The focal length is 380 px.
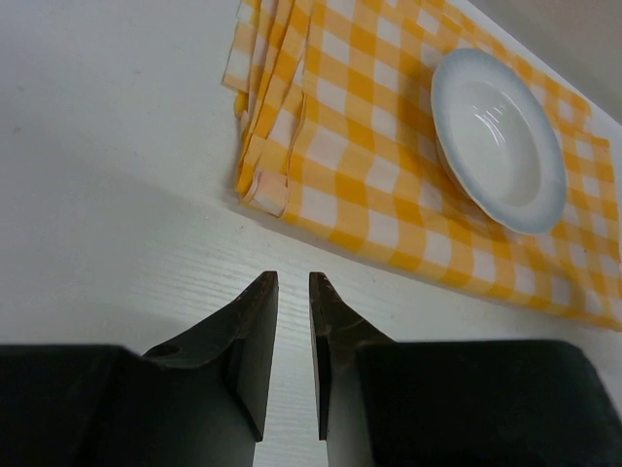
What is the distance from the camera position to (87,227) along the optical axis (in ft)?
0.653

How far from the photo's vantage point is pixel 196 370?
46 millimetres

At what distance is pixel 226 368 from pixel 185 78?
0.764ft

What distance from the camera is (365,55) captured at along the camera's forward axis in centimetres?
31.6

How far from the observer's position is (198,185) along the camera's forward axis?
233 millimetres

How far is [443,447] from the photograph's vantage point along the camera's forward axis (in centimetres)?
2.9

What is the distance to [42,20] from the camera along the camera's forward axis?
214mm

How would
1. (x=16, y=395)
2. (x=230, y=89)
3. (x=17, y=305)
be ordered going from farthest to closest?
(x=230, y=89) → (x=17, y=305) → (x=16, y=395)

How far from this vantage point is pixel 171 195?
224 mm

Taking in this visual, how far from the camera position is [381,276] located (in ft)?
0.928

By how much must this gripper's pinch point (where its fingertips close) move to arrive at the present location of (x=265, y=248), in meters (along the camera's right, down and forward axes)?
(-0.025, -0.010, 0.095)

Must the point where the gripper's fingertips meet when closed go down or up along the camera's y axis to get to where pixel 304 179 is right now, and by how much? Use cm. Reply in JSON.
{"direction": "up", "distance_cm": 5.5}

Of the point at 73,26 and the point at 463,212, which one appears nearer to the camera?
the point at 73,26

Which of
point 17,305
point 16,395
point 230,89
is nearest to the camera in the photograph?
point 16,395

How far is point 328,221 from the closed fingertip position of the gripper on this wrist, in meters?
0.102

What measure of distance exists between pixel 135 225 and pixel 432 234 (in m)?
0.205

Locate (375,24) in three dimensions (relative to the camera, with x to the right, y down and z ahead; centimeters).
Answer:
(5.5, -18.8, 33.2)

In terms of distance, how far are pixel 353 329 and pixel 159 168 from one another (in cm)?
17.9

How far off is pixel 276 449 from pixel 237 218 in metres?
0.139

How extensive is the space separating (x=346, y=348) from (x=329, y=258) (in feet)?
0.628

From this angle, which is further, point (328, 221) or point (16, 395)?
point (328, 221)

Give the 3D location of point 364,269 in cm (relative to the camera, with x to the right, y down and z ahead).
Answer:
(3.7, 2.2, 27.8)

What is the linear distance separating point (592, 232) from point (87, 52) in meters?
0.499

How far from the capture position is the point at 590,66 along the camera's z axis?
1.718ft

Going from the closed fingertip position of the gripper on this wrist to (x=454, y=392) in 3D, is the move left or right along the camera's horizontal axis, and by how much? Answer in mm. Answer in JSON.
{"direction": "right", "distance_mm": 18}

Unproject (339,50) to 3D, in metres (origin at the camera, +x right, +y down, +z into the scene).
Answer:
(0.021, -0.151, 0.303)

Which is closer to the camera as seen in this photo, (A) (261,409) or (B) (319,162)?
(A) (261,409)
